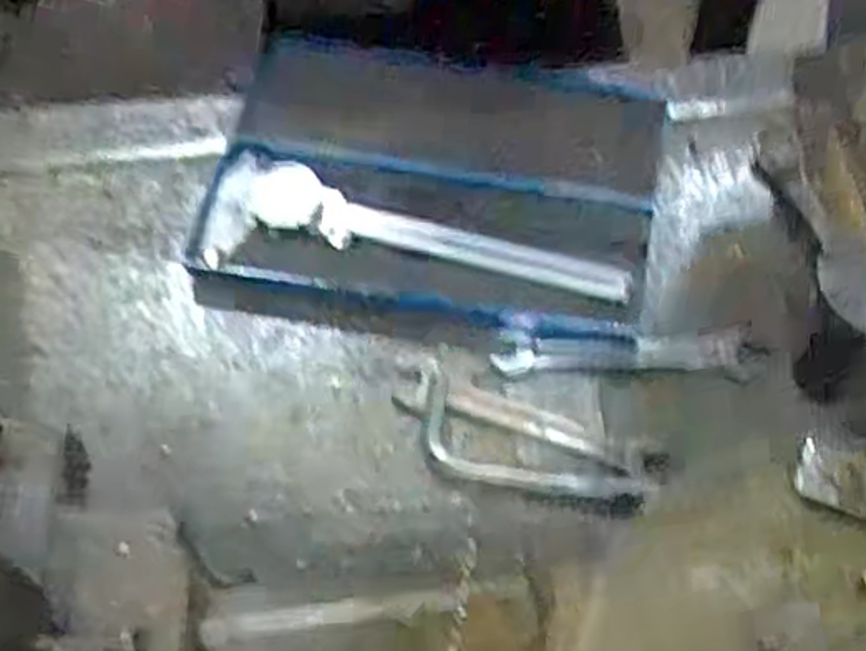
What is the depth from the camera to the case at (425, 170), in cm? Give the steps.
Opposite edges: (213, 176), (649, 230)
True size across the view ≈ 24.8 cm
Size in the image = √((649 - 213)² + (230 - 176)²) = 439 px
Focal length ≈ 1070 px
Distance = focal length · true size / size in the image = 1070 · 24.8 / 439 = 60.4 cm
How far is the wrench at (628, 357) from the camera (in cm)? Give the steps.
Opposite edges: (489, 355), (767, 352)
True size across the view ≈ 14.6 cm
Size in the image = √((767 - 489)² + (355 - 352)²) = 278 px
Distance = focal length · true size / size in the image = 1070 · 14.6 / 278 = 56.2 cm
